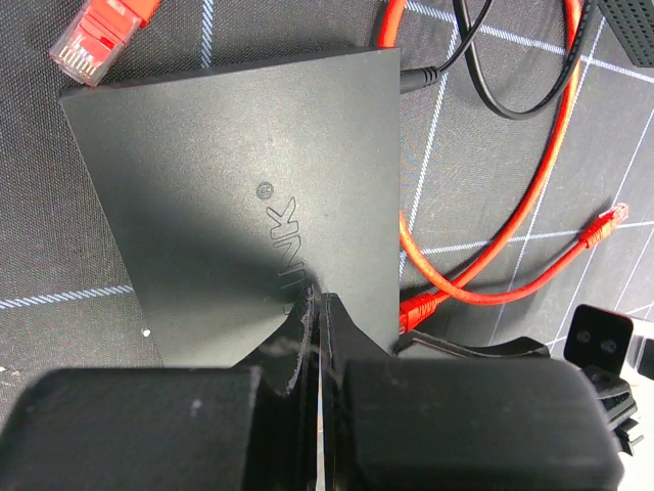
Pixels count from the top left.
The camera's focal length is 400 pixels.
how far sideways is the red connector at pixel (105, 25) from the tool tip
Roughly 4.9 cm left.
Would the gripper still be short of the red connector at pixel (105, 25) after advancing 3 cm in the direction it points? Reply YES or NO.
NO
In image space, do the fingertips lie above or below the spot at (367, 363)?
The fingertips appear above the spot at (367, 363) in the shot.
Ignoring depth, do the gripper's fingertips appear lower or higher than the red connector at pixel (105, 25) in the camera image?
In the camera image, the gripper's fingertips appear lower than the red connector at pixel (105, 25).
